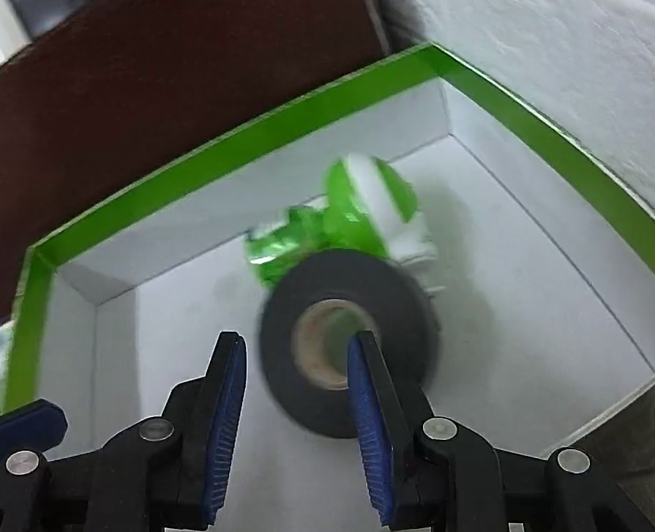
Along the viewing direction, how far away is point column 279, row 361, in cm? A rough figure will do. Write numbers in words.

Nineteen centimetres

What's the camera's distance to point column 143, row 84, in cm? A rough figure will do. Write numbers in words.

Twenty-one centimetres

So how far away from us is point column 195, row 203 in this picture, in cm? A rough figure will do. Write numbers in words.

Twenty-six centimetres

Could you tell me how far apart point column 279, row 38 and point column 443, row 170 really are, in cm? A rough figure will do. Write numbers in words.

Twelve centimetres

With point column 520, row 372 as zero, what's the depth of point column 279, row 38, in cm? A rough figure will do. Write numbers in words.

Four centimetres

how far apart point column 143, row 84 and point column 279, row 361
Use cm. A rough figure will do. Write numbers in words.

Sixteen centimetres

